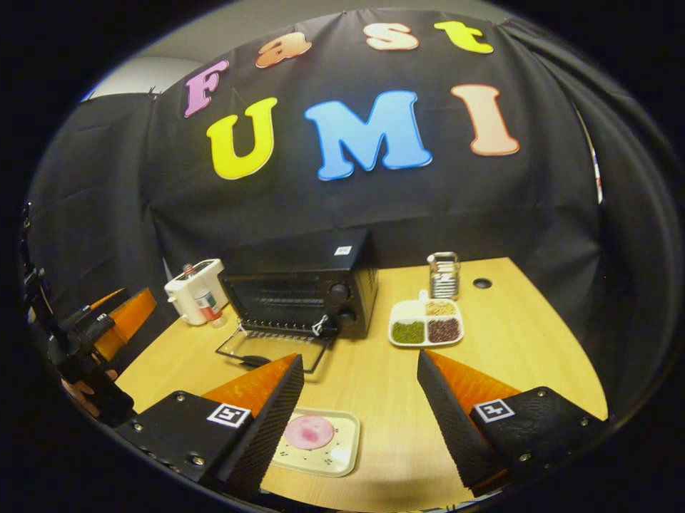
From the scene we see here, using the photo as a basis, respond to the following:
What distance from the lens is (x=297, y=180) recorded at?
62.3cm

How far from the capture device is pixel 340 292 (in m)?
0.398

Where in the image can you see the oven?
(305, 291)

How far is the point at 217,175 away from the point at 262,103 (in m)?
0.329

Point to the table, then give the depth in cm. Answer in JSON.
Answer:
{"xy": [481, 283], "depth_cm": 52.9}

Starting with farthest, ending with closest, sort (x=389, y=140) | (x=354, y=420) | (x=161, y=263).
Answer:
(x=161, y=263), (x=389, y=140), (x=354, y=420)

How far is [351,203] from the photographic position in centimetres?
61.9

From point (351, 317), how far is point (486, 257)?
1.581ft

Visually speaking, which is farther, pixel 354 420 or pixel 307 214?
pixel 307 214

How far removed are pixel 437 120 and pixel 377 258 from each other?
49.2cm

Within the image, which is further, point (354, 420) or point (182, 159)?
point (182, 159)

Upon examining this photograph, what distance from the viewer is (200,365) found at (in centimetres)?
41.9

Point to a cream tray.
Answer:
(343, 455)

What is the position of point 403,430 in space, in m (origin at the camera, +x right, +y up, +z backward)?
(0.082, -0.285, -0.226)

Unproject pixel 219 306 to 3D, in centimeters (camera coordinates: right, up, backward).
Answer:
(-40.4, -17.9, -65.0)

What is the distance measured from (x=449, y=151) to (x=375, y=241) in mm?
362

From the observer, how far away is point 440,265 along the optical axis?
0.524 metres

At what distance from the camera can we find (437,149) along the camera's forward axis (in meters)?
0.496

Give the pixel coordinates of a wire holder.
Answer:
(444, 273)

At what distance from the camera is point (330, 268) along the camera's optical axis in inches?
15.92

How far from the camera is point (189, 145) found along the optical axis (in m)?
0.640
